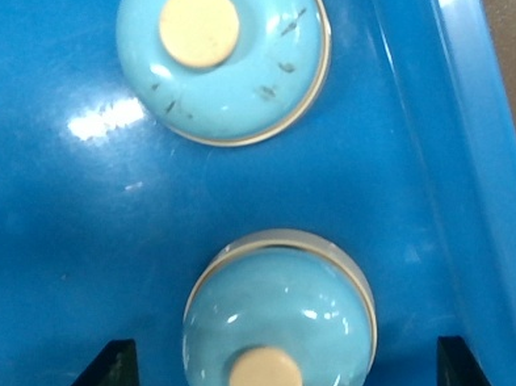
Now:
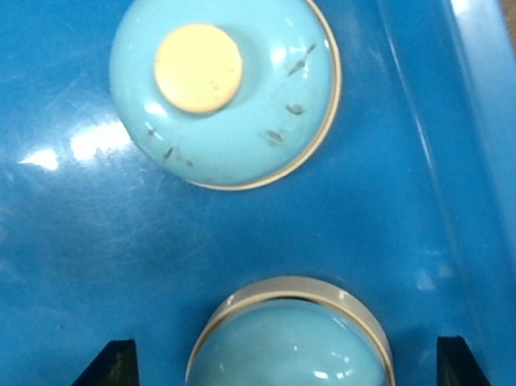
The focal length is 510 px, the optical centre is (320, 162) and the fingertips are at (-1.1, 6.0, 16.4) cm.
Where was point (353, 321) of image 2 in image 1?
[341, 269]
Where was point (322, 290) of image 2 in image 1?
[312, 241]
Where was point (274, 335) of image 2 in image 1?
[266, 277]
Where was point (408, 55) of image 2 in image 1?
[394, 28]
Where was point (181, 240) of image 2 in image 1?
[180, 195]
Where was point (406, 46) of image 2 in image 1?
[392, 22]
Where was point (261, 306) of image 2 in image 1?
[255, 253]
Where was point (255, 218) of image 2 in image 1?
[250, 175]
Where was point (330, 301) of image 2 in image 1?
[319, 250]
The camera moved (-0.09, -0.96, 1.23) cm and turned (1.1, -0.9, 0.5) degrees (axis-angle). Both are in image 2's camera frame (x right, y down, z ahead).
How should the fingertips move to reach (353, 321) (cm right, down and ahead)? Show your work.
Same point in image 1: (341, 269)
Lens distortion: small
With the camera's turn undone = (341, 269) rotated by (-1.1, 0.9, -0.5) degrees = (350, 279)
Shift in y = 279 - 321 = -42 px
Pixels from centre = 279 - 162 = 117 px
Depth = (focal length × move down - pixels from centre × move ahead) / shift = (510 × (-0.96) - 117 × 1.23) / (-42) = (-489.6 - 143.91) / (-42) = -633.51 / (-42) = 15.1 cm
Right of the camera = (x - centre x) × depth / focal length = (353 - 320) × 15.1 / 510 = 1.0 cm
Down from the camera = (y - centre y) × depth / focal length = (321 - 162) × 15.1 / 510 = 4.7 cm
From the fingertips = (right, down, depth) - fingertips = (1.0, 4.7, 15.1) - (-1.1, 6.0, 16.4) = (2.1, -1.3, -1.3) cm
Would closing now pinch that exact spot? maybe
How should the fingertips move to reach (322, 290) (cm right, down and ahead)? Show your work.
Same point in image 1: (312, 241)
Lens distortion: small
With the camera's turn undone = (312, 241) rotated by (-1.1, 0.9, -0.5) degrees = (321, 251)
Shift in y = 251 - 290 = -39 px
Pixels from centre = 251 - 162 = 89 px
Depth = (focal length × move down - pixels from centre × move ahead) / shift = (510 × (-0.96) - 89 × 1.23) / (-39) = (-489.6 - 109.47) / (-39) = -599.07 / (-39) = 15.4 cm
Right of the camera = (x - centre x) × depth / focal length = (322 - 320) × 15.4 / 510 = 0.1 cm
Down from the camera = (y - centre y) × depth / focal length = (290 - 162) × 15.4 / 510 = 3.9 cm
From the fingertips = (right, down, depth) - fingertips = (0.1, 3.9, 15.4) - (-1.1, 6.0, 16.4) = (1.2, -2.1, -1.0) cm
Would closing now pinch that exact spot? no
